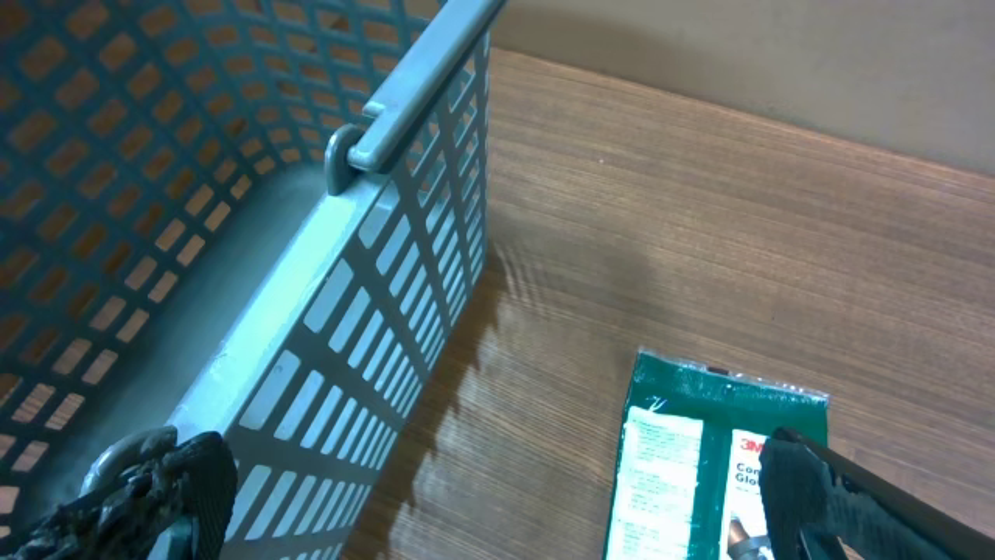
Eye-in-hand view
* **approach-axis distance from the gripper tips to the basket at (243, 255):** 0.336 m.
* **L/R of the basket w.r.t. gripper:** Left.
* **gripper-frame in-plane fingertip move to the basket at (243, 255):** 0.226 m left, then 0.102 m down.
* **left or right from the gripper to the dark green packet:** Right.
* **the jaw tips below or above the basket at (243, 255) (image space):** Below.
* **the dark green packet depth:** 0.366 m.
